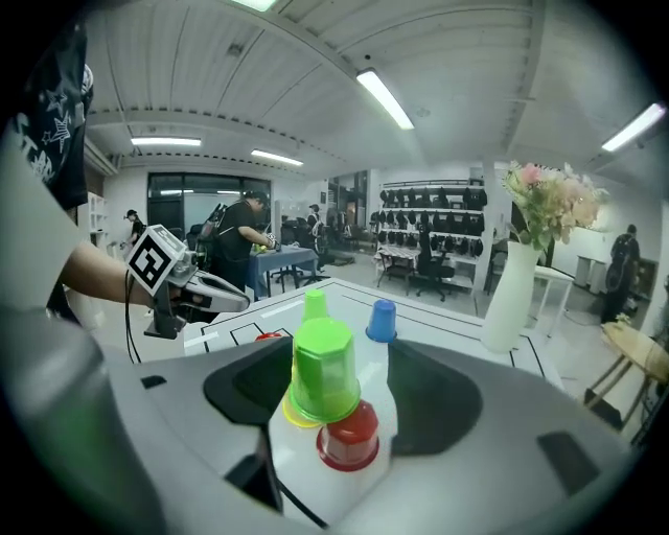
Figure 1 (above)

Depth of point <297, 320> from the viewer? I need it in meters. About 0.39 metres.
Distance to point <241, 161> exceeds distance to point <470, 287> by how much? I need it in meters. About 0.92 metres.
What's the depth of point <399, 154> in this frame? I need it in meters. About 3.23 metres.
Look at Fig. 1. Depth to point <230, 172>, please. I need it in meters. About 3.62 metres.
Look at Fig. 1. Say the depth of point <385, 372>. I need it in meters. About 0.24 metres.
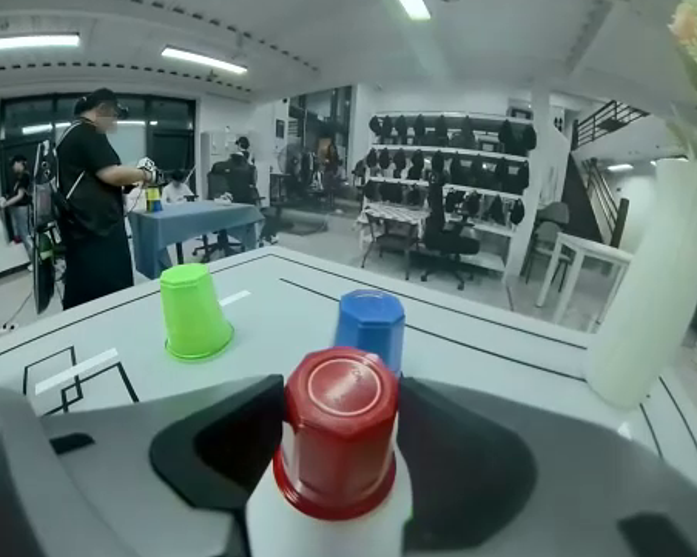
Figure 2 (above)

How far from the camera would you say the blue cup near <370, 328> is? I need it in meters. About 0.15 metres.
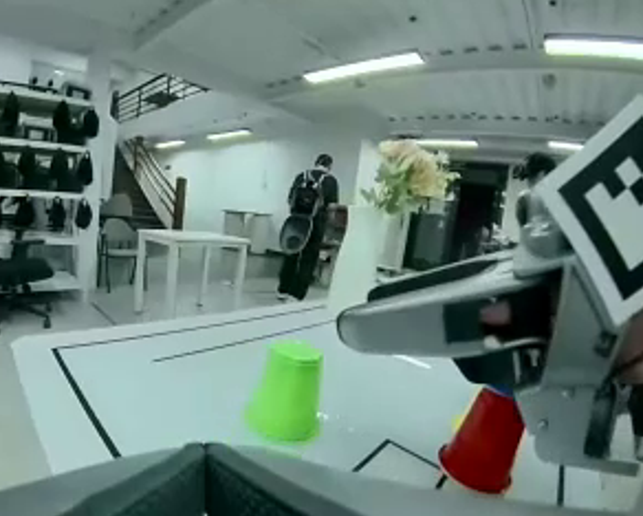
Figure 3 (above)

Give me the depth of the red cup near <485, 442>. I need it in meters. About 0.27 metres.
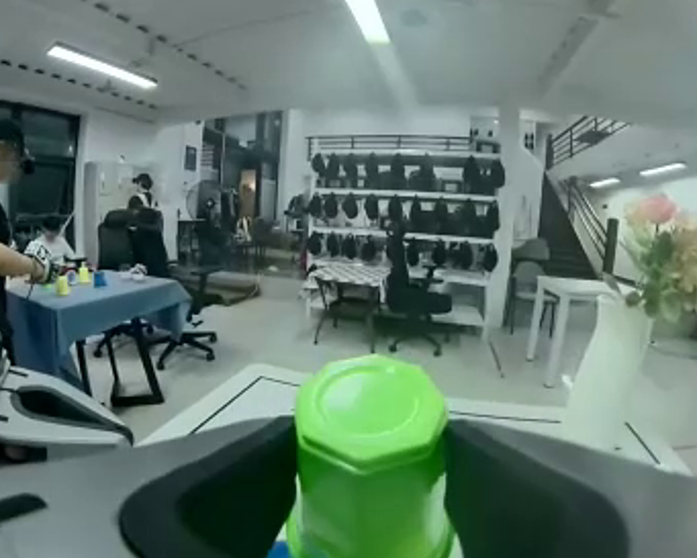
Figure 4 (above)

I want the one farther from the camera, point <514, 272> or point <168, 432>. Point <514, 272>.
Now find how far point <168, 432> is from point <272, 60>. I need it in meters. About 3.81 metres.
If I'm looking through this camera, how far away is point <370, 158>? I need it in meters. About 3.02 metres.
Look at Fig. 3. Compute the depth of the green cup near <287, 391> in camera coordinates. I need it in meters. About 0.27 metres.
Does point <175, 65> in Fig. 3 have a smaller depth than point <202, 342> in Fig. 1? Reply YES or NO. NO.
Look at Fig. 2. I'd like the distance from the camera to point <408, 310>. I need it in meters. About 0.31 metres.
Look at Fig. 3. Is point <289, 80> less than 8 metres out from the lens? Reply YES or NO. YES.
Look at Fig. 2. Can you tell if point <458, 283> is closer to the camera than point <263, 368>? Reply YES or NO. NO.
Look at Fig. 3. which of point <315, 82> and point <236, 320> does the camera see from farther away Point <315, 82>.
